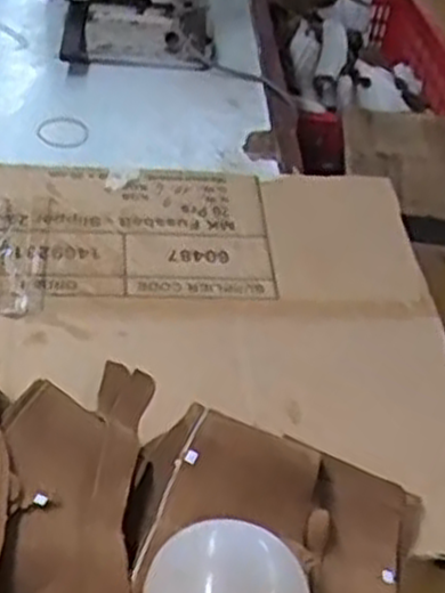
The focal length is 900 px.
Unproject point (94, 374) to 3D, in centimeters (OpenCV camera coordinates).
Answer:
(-8.2, 5.0, 56.9)

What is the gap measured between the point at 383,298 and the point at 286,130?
0.897 ft

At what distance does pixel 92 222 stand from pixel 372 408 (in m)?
0.245

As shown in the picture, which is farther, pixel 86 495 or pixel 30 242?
pixel 30 242

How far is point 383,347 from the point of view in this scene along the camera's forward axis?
623mm

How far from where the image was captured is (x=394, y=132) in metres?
1.219

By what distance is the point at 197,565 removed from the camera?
1.158ft

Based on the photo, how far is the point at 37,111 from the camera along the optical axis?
0.819 meters

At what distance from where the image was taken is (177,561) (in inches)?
13.91

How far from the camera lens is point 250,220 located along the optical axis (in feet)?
2.240

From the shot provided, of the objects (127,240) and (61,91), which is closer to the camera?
(127,240)

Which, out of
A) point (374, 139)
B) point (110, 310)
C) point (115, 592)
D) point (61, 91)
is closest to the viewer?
point (115, 592)

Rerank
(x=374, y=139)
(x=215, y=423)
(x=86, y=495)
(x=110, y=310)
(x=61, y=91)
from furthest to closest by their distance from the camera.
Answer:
(x=374, y=139)
(x=61, y=91)
(x=110, y=310)
(x=215, y=423)
(x=86, y=495)

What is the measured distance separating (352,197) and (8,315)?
277 mm

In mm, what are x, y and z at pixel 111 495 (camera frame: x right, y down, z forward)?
(-58, 104, 462)

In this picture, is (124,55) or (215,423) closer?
(215,423)

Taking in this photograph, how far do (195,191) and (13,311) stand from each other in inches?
7.21

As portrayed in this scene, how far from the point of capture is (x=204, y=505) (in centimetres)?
45.7

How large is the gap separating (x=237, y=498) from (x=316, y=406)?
0.444 ft

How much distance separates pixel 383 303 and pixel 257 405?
0.466ft

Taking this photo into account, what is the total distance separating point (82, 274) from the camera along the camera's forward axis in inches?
24.72

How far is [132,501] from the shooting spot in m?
0.475

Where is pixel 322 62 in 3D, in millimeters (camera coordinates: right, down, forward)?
(144, -341, 1341)
